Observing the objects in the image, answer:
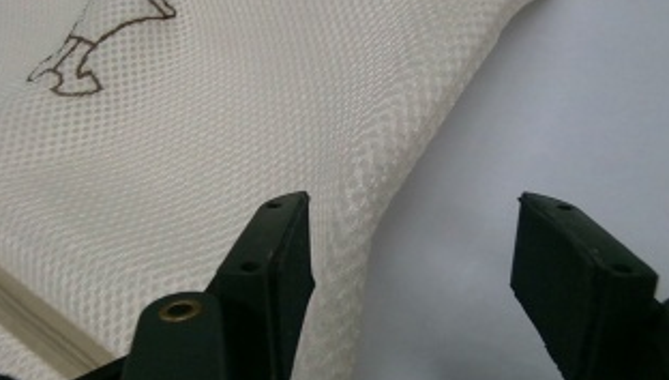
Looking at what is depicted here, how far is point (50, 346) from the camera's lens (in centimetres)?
15.6

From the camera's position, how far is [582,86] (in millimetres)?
171

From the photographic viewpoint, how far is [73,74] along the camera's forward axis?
0.240m

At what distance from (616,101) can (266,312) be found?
0.155 metres

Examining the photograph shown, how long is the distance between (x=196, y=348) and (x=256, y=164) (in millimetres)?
125

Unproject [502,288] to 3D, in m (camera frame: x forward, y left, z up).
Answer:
(0.135, -0.050, -0.030)

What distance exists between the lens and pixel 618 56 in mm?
176

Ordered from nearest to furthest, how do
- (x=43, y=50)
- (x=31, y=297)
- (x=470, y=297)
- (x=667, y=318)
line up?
(x=667, y=318) < (x=470, y=297) < (x=31, y=297) < (x=43, y=50)

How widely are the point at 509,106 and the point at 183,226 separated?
5.08 inches

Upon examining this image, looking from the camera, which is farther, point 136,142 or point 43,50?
point 43,50

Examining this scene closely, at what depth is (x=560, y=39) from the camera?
0.188m

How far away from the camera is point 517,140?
0.538 feet

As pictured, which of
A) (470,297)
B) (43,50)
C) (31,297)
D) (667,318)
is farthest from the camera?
(43,50)

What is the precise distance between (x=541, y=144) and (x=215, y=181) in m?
0.121

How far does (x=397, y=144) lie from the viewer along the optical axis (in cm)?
13.2

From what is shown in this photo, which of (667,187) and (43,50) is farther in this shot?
(43,50)

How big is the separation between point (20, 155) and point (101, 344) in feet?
0.379

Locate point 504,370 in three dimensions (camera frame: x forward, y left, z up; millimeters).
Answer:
(121, -46, -49)

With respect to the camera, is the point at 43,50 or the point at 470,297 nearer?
the point at 470,297

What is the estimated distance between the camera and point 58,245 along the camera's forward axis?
18.4 cm

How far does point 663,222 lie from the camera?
0.135 meters

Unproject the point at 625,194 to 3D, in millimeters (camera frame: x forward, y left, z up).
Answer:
(143, -94, -1)

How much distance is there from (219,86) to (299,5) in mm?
52
